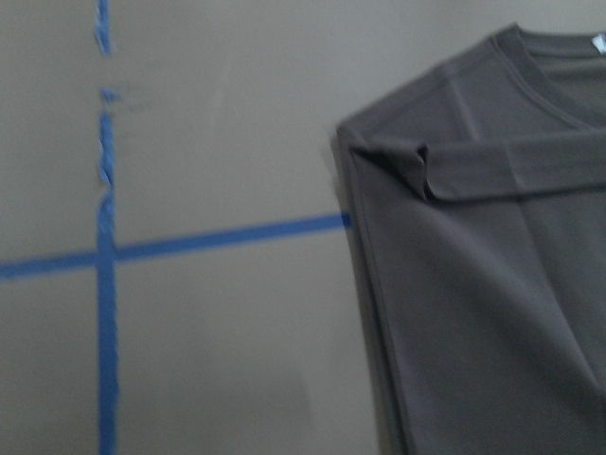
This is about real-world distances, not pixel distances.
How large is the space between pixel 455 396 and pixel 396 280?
0.219 feet

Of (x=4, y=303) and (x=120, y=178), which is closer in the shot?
(x=4, y=303)

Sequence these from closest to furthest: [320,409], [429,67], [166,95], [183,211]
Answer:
1. [320,409]
2. [183,211]
3. [166,95]
4. [429,67]

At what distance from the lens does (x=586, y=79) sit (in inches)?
12.19

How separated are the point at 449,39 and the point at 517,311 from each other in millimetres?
196

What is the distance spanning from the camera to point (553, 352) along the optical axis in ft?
0.782

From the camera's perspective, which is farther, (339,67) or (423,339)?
(339,67)

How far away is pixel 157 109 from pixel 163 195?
6.1 cm

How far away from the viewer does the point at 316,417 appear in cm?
21.9

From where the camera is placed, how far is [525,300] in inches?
9.76

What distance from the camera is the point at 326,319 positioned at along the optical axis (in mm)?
237

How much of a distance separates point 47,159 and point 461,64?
0.276 meters

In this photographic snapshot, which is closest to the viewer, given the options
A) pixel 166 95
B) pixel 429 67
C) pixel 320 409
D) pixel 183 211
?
pixel 320 409

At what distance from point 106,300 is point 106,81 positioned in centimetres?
14.3

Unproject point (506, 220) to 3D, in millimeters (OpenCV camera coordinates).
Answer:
(122, -6, 266)

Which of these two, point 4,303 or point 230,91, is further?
point 230,91

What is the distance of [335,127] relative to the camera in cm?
28.2

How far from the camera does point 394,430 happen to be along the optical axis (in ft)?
0.721

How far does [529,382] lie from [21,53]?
0.366 metres

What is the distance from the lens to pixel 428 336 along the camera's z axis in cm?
23.7

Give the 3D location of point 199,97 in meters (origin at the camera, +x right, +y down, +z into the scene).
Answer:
(-0.067, -0.086, 0.284)

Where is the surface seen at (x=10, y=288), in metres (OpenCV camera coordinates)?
(-0.154, 0.031, 0.231)

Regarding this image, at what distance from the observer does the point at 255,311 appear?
23.7 cm
